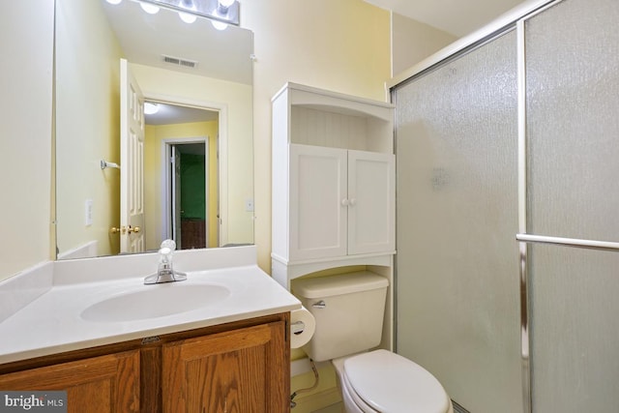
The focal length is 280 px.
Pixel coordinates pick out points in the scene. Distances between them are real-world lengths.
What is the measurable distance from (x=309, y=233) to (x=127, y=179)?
2.68ft

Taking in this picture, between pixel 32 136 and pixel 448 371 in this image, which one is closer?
pixel 32 136

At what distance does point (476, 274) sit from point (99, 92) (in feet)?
5.89

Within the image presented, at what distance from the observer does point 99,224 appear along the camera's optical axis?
3.63 feet

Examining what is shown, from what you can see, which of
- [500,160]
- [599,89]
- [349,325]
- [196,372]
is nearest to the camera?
[196,372]

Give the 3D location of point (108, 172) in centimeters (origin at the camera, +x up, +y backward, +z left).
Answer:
(14, -113, 82)

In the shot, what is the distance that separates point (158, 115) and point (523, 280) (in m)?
1.66

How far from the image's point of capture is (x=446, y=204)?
4.51ft

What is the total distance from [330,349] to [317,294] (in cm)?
30

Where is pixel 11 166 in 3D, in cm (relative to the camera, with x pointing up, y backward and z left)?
(11, -77, 83)

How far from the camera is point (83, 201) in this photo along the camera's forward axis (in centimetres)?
106

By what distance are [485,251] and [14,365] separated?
1.55 m

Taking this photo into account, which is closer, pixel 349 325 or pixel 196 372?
pixel 196 372

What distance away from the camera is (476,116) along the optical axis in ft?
4.07

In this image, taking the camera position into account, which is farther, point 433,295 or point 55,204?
point 433,295

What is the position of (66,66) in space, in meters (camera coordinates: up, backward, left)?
(0.51, -1.01, 0.89)

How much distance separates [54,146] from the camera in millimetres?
978

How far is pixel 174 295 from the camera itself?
3.39ft

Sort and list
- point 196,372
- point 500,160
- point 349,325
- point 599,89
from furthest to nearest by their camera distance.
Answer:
point 349,325, point 500,160, point 599,89, point 196,372

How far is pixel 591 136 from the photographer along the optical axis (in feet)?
2.96

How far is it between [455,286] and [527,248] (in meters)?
0.38

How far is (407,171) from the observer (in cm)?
155

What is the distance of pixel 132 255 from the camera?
1122 mm
